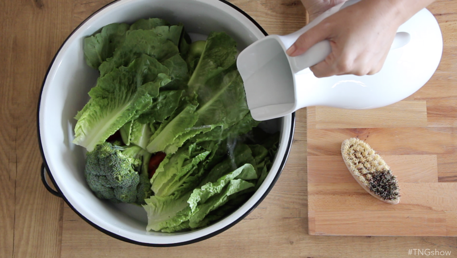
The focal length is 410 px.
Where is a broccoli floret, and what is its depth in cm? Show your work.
Location: (118, 173)
Endpoints: (87, 158), (151, 190)
Size in pixels = √((151 − 87)² + (190 − 158)²) = 72 px
True size ≈ 10.9 cm
Distance from the camera = focal length × true size / size in pixels = 410 × 10.9 / 72 = 62.1 cm
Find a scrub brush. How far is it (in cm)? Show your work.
Location: (370, 170)
Endpoints: (344, 140), (398, 202)
Size in pixels = √((398 − 344)² + (202 − 140)²) = 82 px
True size ≈ 12.9 cm
Distance from the camera = focal length × true size / size in pixels = 410 × 12.9 / 82 = 64.5 cm
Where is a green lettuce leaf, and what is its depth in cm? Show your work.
Location: (196, 201)
Endpoints: (147, 223), (255, 175)
Size in pixels = √((255 − 147)² + (223 − 175)²) = 118 px
True size ≈ 17.1 cm
Distance from the camera = focal length × true size / size in pixels = 410 × 17.1 / 118 = 59.4 cm
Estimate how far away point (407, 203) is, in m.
0.658
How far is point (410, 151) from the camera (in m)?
0.662
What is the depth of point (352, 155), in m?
0.650
